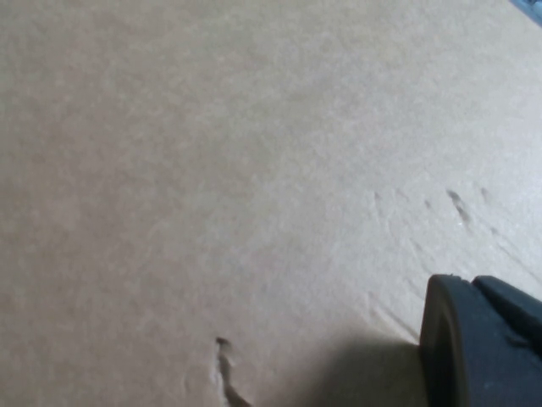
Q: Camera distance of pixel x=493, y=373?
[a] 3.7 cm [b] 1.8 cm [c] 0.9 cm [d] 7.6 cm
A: d
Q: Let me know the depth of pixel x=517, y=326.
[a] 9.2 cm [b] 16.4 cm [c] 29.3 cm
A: a
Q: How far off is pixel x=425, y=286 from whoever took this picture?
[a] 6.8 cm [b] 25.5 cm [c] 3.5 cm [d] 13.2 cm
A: d
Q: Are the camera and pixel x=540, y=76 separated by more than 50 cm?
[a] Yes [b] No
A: b
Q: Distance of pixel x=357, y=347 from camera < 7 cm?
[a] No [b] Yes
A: a
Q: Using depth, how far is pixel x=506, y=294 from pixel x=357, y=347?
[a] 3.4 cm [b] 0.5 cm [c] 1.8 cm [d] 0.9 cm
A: a
